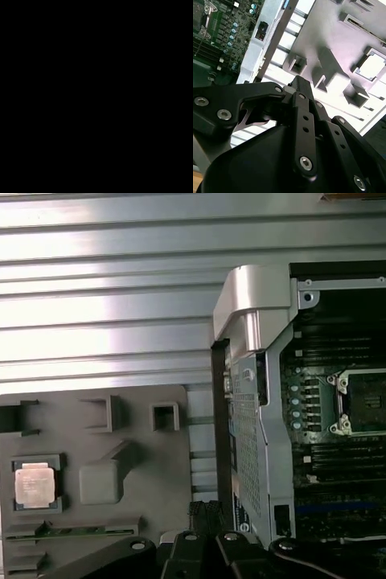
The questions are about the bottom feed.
### In this picture, how far from the camera is the cpu @ <36, 485>?
34.2 centimeters.

### What's the depth to the motherboard socket @ <375, 400>?
36.3 centimeters.

### What depth would a depth sensor at the camera report for the surface at <114, 378>?
37.2 centimeters.

### What's the camera depth reading for the surface at <88, 455>?
36.0 centimeters.

### What's the depth of the surface at <138, 318> in this frame?
37.5 centimeters.

